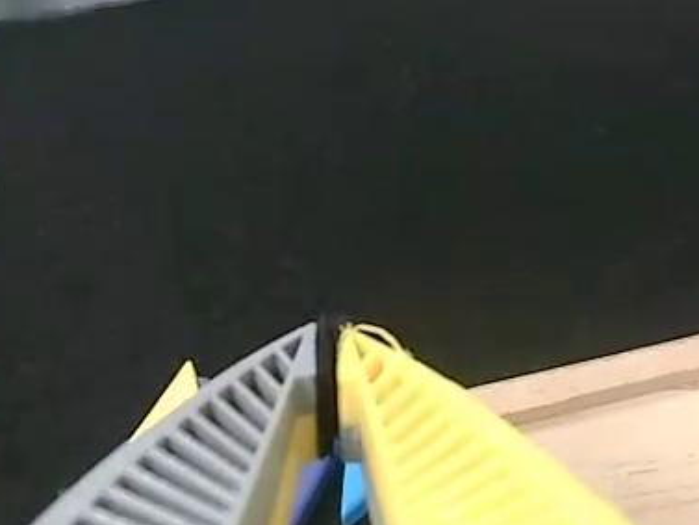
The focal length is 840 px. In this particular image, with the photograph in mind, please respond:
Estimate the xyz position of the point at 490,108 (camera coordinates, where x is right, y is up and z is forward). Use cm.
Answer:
(5.4, 5.8, 31.6)

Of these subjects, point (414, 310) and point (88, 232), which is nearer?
point (414, 310)

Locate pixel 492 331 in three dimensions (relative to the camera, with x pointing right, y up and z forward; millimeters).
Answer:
(42, -20, 248)

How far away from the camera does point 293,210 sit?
0.292m

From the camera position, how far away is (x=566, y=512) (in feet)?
0.294

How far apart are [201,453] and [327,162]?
0.706 feet

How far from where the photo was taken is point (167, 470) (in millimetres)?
97

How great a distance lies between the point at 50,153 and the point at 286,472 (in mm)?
254

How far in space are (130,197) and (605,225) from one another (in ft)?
0.545

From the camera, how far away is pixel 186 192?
0.305m

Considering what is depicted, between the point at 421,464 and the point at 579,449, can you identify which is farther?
the point at 579,449

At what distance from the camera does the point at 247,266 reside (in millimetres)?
278

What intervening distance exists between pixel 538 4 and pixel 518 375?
0.621 feet

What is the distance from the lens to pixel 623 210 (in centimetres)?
27.3

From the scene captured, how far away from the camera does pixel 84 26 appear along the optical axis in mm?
390

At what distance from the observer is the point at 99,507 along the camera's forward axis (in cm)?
9.2

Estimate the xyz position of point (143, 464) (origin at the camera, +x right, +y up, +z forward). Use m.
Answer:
(-0.023, -0.023, 0.099)

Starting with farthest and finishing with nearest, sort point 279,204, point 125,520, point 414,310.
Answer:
point 279,204, point 414,310, point 125,520

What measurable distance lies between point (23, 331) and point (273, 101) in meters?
0.129

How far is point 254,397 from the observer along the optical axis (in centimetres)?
11.1

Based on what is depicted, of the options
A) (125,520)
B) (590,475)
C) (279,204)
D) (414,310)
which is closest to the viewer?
(125,520)

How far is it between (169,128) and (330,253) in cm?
9.7

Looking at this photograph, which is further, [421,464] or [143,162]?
[143,162]
